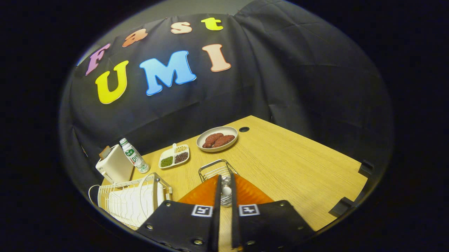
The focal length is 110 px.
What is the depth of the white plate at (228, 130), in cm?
49.8
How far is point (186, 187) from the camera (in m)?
0.29
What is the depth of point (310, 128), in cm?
62.8
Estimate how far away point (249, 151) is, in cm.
38.9
